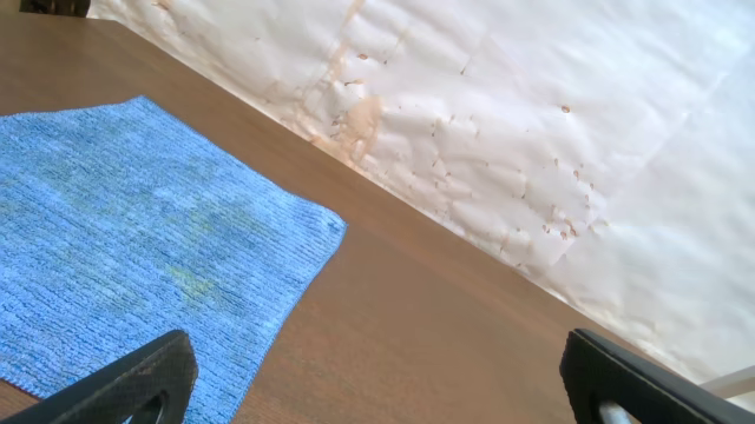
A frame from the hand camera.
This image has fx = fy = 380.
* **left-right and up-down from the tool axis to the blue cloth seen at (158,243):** Left: 7.3 inches; down: 3.4 inches.
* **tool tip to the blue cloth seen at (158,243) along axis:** 7.3 inches.
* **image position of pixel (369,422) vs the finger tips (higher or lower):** Lower.
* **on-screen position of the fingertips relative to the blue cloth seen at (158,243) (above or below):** Below.
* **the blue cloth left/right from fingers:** Left: 7.3 inches.
